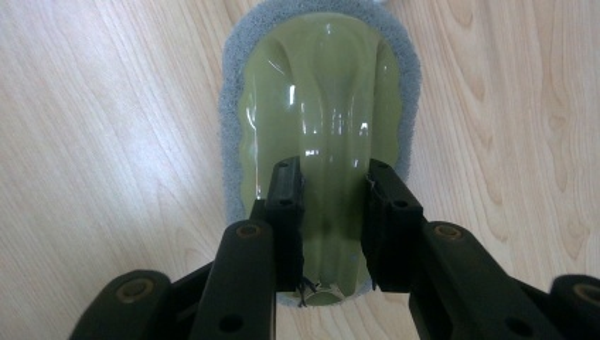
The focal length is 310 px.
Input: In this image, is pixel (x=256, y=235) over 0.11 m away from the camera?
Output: no
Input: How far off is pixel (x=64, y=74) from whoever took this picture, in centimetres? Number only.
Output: 16.6
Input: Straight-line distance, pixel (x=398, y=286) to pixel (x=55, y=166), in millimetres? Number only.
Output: 194
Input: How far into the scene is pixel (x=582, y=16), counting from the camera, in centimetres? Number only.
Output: 21.8
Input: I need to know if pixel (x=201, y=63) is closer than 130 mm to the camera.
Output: no
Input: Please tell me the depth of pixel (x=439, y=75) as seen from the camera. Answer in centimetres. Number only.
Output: 20.7
